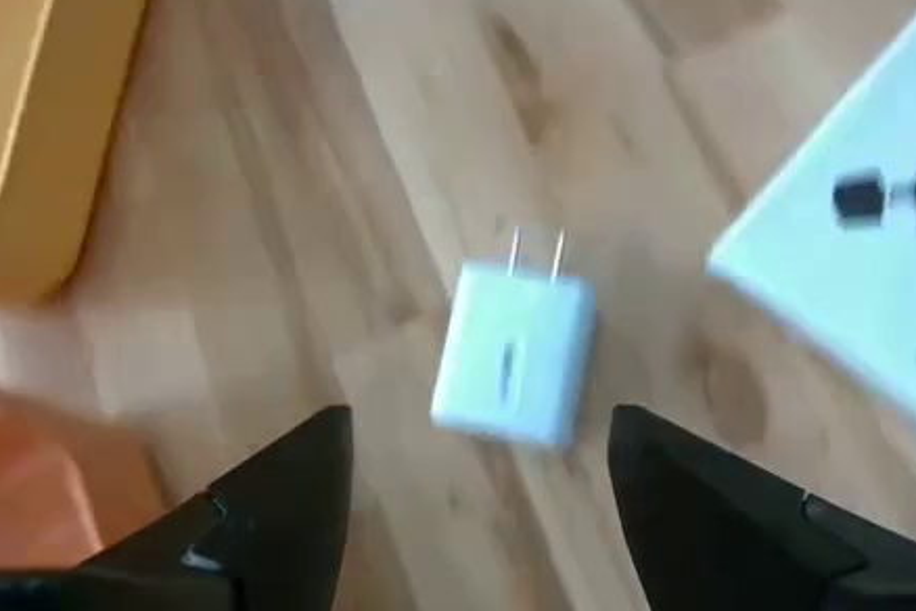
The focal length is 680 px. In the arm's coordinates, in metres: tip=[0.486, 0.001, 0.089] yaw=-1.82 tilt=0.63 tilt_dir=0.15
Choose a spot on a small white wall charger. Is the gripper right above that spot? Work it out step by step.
Small white wall charger: at (523, 310)
Going straight down, the gripper lands at: (558, 458)
Gap right in the image ≈ -0.006 m
Gap up in the image ≈ 0.040 m
Image right, in the arm's axes = (cos(yaw), sin(yaw)) = (cos(-1.82), sin(-1.82)) = (-0.247, -0.969)
Image up, in the arm's axes = (-sin(yaw), cos(yaw)) = (0.969, -0.247)
Move = gap right × image right + gap up × image up = -0.006 × (-0.247, -0.969) + 0.040 × (0.969, -0.247) = (0.040, -0.004) m
Goal = tip + move = (0.486, 0.001) + (0.040, -0.004) = (0.526, -0.003) m
Length of the move = √(0.040² + (-0.004)²) = 0.040 m
Lined up (within 0.02 m)? 0.040 ≥ 0.02, so no
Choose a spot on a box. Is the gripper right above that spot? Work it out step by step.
Box: at (910, 243)
Going straight down, the gripper lands at: (558, 458)
Gap right in the image ≈ 0.094 m
Gap up in the image ≈ 0.052 m
Image right, in the arm's axes = (cos(yaw), sin(yaw)) = (cos(-1.82), sin(-1.82)) = (-0.247, -0.969)
Image up, in the arm's axes = (-sin(yaw), cos(yaw)) = (0.969, -0.247)
Move = gap right × image right + gap up × image up = 0.094 × (-0.247, -0.969) + 0.052 × (0.969, -0.247) = (0.027, -0.104) m
Goal = tip + move = (0.486, 0.001) + (0.027, -0.104) = (0.513, -0.103) m
Length of the move = √(0.027² + (-0.104)²) = 0.107 m
Lined up (within 0.02 m)? 0.107 ≥ 0.02, so no
